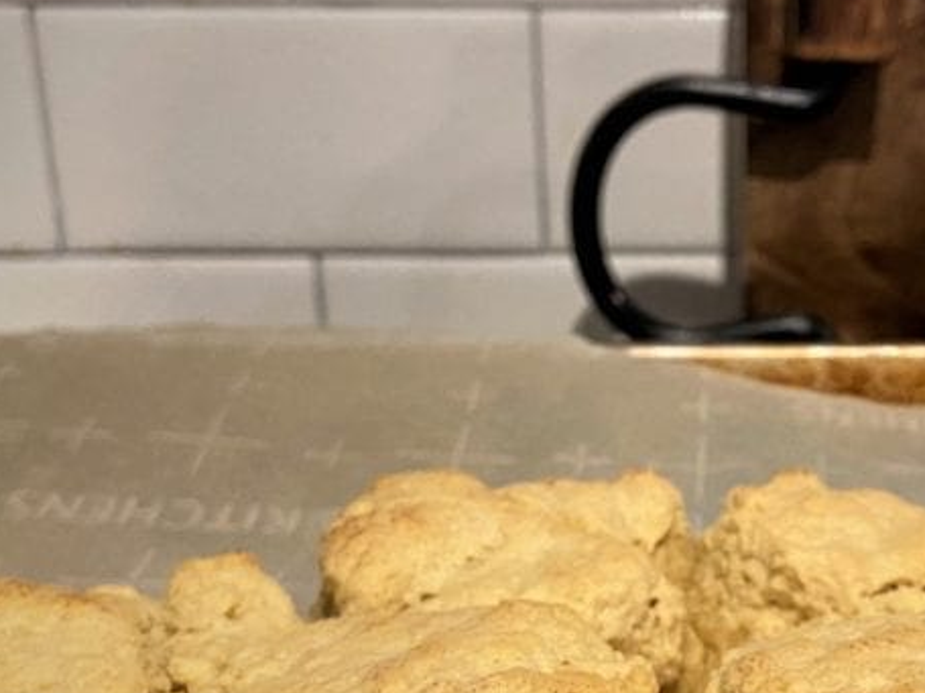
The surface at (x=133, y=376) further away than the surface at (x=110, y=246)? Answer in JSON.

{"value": false}

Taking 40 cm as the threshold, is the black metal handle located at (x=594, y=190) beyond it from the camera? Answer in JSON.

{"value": true}

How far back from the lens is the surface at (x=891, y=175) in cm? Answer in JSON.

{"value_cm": 63}

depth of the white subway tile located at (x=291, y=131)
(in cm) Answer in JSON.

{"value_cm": 67}

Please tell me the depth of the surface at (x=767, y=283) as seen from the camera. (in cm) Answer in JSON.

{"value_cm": 64}

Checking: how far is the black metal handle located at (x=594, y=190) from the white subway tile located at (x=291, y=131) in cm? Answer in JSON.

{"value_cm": 11}

